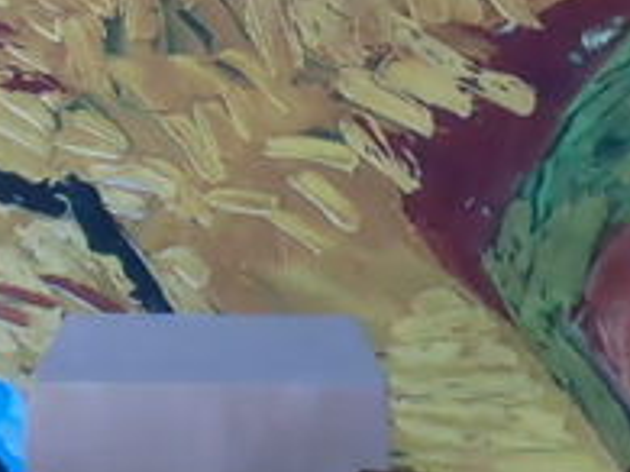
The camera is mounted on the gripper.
the surface at (544, 260) camera range - 0.559 meters
sensor-to-surface at (37, 324) distance - 0.565 meters
distance from camera to the surface at (166, 33) - 0.541 meters
